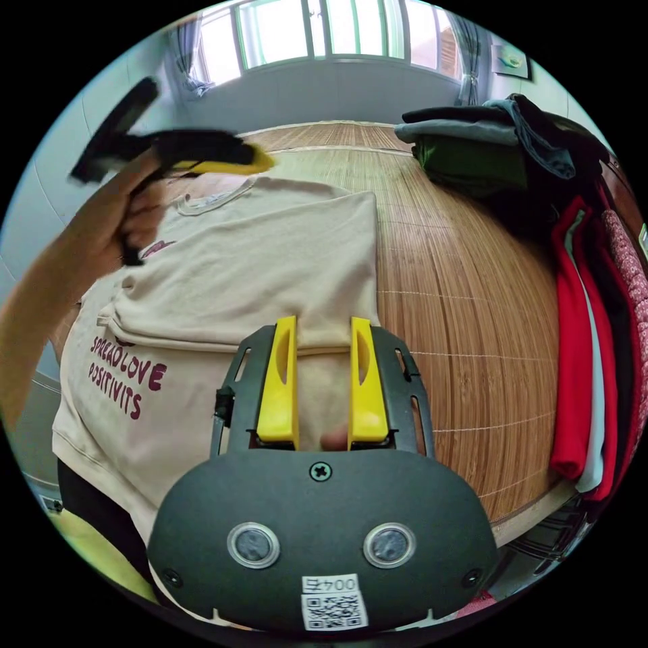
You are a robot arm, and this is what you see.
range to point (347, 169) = 29.0 cm
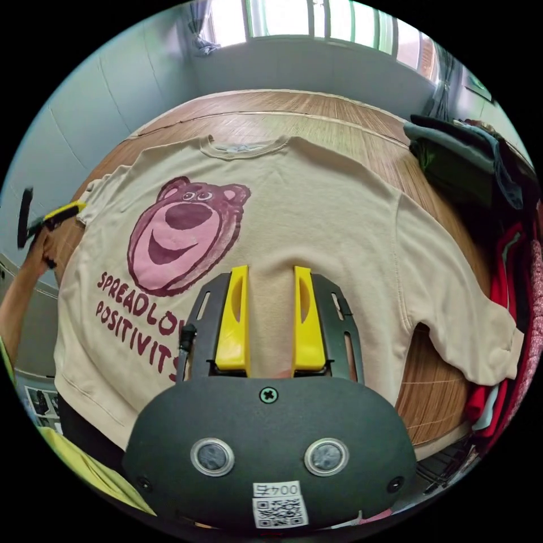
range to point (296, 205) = 18.6 cm
